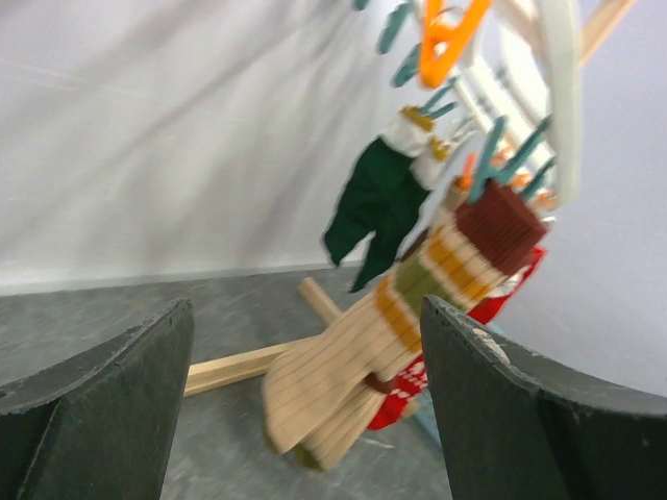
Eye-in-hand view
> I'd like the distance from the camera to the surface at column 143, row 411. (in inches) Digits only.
4.0
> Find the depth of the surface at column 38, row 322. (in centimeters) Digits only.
45.0
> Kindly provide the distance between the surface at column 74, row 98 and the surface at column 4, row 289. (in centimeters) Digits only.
21.9
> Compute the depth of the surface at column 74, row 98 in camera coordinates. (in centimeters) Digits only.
40.8
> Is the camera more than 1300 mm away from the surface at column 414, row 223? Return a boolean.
false
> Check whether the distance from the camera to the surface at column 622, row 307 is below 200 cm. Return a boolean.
true
